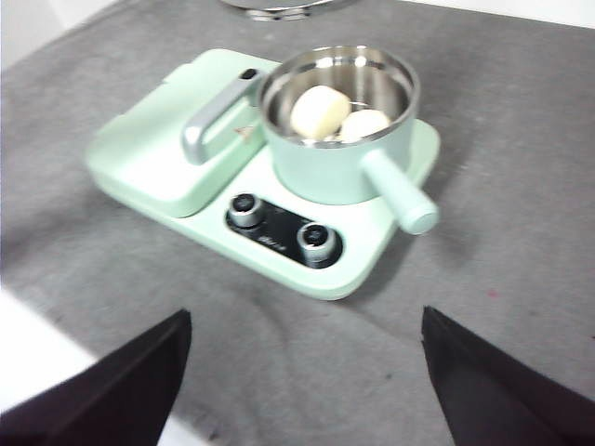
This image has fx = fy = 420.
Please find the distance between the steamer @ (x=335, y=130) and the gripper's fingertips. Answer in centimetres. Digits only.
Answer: 33.9
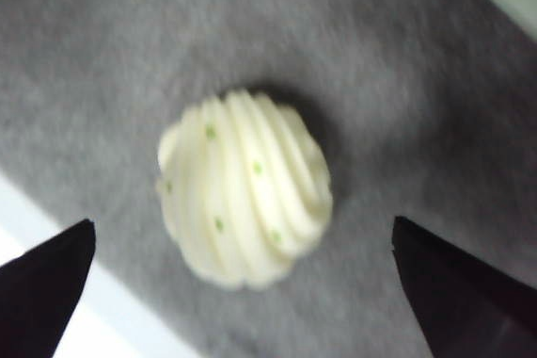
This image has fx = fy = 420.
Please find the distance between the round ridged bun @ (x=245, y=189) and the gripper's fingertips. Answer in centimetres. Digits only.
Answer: 1.4
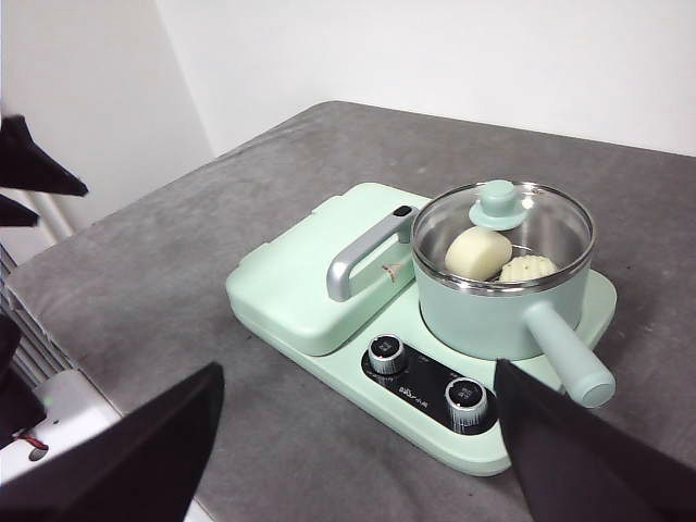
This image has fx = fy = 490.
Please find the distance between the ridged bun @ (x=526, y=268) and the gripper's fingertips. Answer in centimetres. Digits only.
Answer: 34.2
